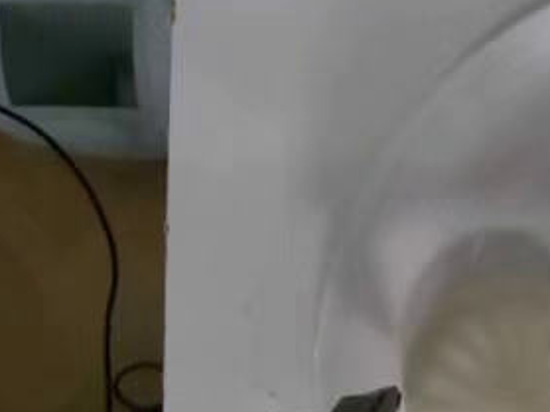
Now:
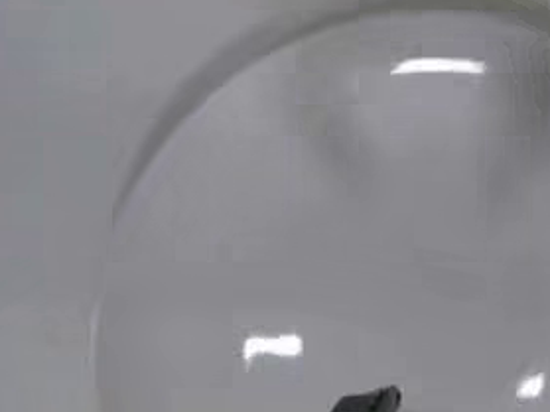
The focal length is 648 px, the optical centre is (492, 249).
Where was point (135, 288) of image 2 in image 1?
[353, 329]
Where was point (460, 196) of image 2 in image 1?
out of view
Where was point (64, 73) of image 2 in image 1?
[261, 93]
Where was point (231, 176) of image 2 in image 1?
[452, 190]
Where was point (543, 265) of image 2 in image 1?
out of view
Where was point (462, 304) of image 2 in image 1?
out of view
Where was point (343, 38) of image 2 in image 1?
out of view
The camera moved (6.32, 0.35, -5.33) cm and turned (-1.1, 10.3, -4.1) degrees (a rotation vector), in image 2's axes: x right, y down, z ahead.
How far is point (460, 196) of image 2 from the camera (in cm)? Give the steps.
In image 1: out of view, so can't triangulate
Depth by eye ≈ 32.8 cm
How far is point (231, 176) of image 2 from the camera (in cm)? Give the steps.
In image 1: (452, 190)
Lens distortion: small
Corrected for the turn = (452, 190) rotated by (1.1, -10.3, 4.1) degrees = (337, 169)
Parallax in x = 337 - 231 = 106 px
Pixels from centre = 337 - 492 = -155 px
Depth = (focal length * move right - pixels from centre * move ahead) / parallax = (648 * 6.32 - (-155) * (-5.33)) / 106 = (4095.36 - 826.15) / 106 = 3269.21 / 106 = 30.8 cm
